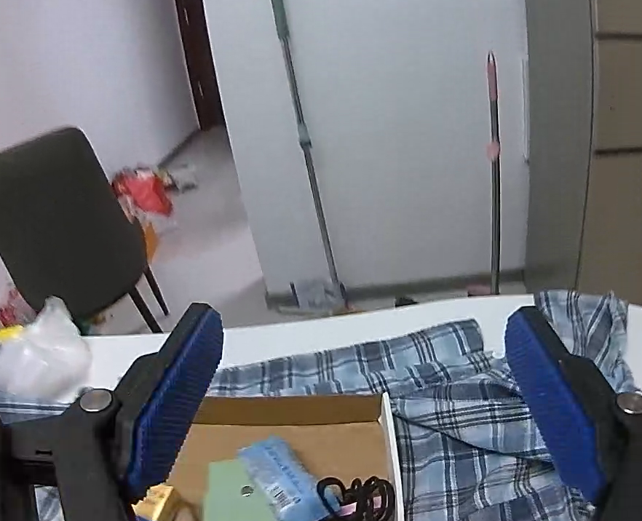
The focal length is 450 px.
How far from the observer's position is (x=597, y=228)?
89.9 centimetres

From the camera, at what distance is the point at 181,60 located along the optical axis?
3.722 metres

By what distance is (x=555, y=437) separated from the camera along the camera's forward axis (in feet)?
0.266

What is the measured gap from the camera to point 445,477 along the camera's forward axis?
31.3cm

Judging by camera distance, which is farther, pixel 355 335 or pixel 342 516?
pixel 355 335

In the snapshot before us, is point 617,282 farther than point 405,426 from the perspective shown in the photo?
Yes

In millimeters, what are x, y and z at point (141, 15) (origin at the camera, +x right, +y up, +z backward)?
(-1483, 1873, -2969)

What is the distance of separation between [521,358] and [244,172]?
55.20 inches

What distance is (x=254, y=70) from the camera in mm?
1252

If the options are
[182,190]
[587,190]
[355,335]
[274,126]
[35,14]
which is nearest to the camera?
[355,335]

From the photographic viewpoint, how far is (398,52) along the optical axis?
3.873 feet

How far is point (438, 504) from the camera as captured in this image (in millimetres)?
296

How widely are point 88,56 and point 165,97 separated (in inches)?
43.09

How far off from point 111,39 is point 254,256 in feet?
6.355

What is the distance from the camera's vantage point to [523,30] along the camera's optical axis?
3.583 feet

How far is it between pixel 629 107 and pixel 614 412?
37.05 inches

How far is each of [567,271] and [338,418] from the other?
95.6 cm

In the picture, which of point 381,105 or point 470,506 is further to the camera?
point 381,105

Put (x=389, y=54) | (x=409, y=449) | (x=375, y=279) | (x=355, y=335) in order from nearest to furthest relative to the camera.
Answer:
(x=409, y=449) → (x=355, y=335) → (x=389, y=54) → (x=375, y=279)

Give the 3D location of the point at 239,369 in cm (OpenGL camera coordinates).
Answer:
(-8.5, -11.5, -45.5)

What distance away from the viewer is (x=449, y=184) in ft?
4.547

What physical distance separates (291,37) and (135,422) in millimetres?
1301

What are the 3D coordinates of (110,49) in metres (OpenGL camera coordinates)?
(-1.499, 1.385, -2.602)
